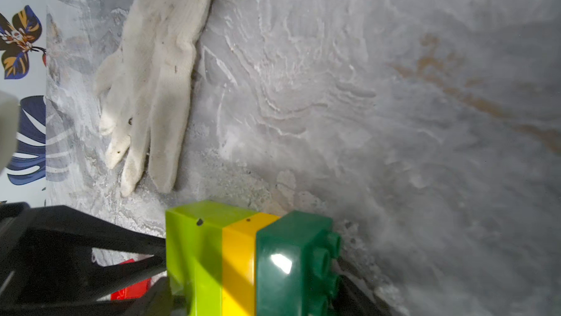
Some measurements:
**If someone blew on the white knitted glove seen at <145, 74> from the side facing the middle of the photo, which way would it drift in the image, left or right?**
left

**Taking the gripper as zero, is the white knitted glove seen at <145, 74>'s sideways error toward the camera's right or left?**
left

